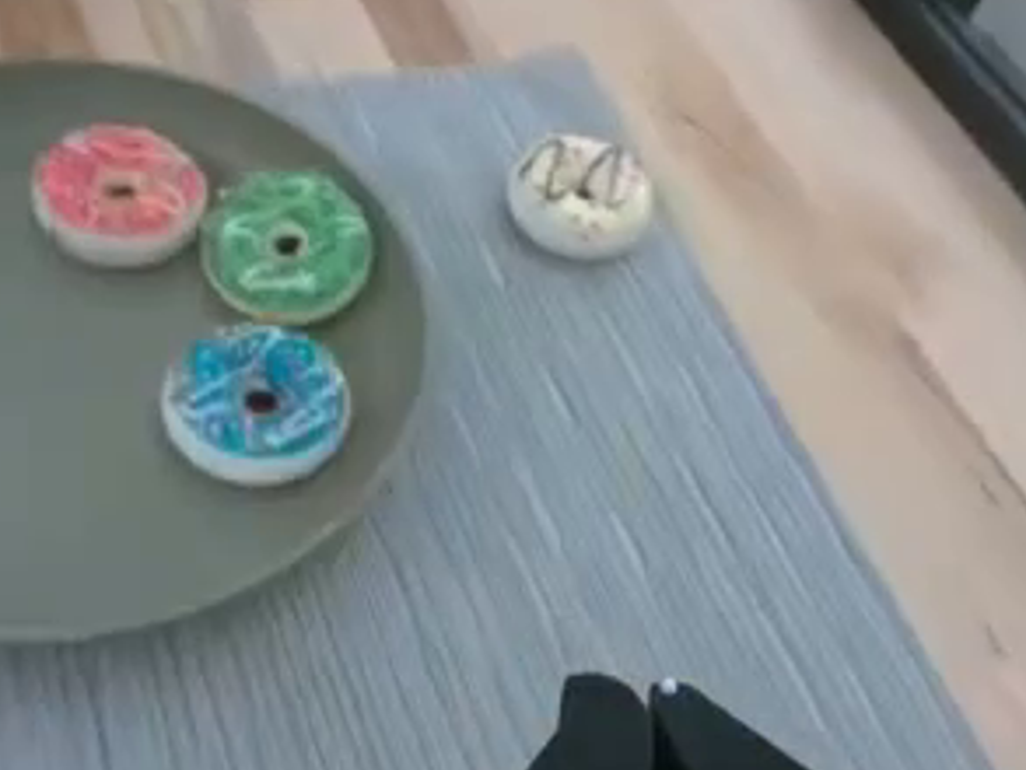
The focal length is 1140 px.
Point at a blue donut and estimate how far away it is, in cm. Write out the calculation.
Location: (257, 404)
Opposite edges: (162, 406), (348, 406)
Span in the image = 348 - 162 = 186 px
Physical span ~ 4.8 cm
Depth = focal length * physical span / span in the image = 1140 * 4.8 / 186 = 29.4 cm
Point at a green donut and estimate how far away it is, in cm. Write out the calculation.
Location: (288, 243)
Opposite edges: (201, 248), (372, 248)
Span in the image = 372 - 201 = 171 px
Physical span ~ 4.9 cm
Depth = focal length * physical span / span in the image = 1140 * 4.9 / 171 = 32.7 cm
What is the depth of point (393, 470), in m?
0.325
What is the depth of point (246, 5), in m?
0.418
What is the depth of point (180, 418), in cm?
29.7
